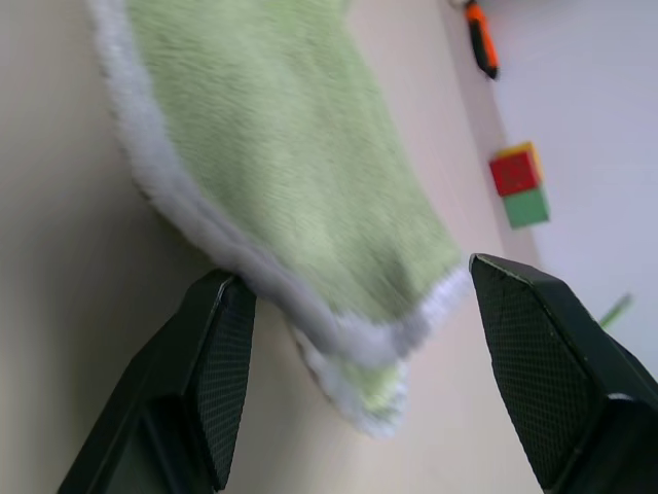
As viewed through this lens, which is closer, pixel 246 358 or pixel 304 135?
pixel 246 358

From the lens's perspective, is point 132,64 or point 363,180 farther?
point 363,180

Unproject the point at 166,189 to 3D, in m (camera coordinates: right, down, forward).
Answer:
(-0.033, -0.012, 0.084)

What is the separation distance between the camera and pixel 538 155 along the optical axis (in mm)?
558

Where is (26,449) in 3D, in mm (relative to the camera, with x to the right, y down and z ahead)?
(-48, 33, 66)

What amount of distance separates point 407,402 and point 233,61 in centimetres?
14.1

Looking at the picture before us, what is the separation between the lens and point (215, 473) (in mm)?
66

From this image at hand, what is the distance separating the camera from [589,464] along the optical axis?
0.06 m

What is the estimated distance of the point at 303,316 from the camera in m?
0.09

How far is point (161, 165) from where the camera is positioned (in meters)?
0.09

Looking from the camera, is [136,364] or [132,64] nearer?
[136,364]

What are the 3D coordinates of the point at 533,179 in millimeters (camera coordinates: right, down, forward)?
(232, -74, 447)

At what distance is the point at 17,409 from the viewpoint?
66mm

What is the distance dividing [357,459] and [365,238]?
72mm

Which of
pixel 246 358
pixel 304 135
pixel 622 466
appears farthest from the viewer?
pixel 304 135

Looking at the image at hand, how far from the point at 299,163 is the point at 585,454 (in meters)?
0.09

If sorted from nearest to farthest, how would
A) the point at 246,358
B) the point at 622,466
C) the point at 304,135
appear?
the point at 622,466 → the point at 246,358 → the point at 304,135

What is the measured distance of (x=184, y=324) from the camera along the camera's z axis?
6.8 centimetres

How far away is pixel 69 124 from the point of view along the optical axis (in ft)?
0.27

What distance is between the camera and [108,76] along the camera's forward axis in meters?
0.09

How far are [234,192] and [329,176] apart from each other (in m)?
0.04

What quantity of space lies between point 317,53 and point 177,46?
0.07 metres
